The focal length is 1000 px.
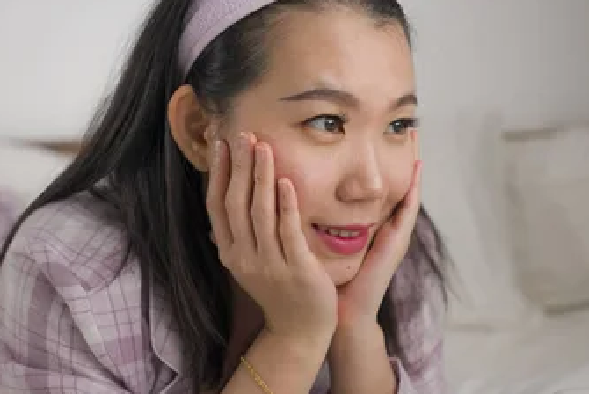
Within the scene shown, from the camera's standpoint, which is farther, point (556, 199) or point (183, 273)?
point (556, 199)

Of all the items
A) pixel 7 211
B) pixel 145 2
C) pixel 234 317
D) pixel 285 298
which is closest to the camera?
pixel 285 298

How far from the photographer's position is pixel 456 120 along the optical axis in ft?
5.96

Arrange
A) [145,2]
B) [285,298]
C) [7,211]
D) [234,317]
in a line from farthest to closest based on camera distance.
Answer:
[145,2], [7,211], [234,317], [285,298]

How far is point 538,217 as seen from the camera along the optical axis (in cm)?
174

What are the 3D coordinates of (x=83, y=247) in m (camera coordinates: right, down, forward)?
(-0.20, 0.05, 0.96)

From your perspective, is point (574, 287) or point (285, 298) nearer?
point (285, 298)

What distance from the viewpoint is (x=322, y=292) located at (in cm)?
90

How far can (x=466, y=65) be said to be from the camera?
1975 millimetres

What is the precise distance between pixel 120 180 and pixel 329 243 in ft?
0.78

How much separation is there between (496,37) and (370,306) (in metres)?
1.11

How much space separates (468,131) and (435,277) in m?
0.63

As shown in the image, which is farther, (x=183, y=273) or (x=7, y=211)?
(x=7, y=211)

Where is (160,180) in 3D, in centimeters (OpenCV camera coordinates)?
(-14, -2, 102)

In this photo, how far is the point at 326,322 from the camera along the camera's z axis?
3.03ft

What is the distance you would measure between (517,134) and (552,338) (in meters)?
0.53

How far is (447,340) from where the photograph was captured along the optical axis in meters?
1.56

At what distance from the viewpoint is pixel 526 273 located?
1724 millimetres

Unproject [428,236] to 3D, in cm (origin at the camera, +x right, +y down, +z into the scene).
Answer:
(17, 5, 126)

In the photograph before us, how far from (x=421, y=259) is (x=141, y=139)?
1.25ft

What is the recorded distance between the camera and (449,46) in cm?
197

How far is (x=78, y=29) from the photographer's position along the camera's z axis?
193cm

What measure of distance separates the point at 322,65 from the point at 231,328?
33 centimetres
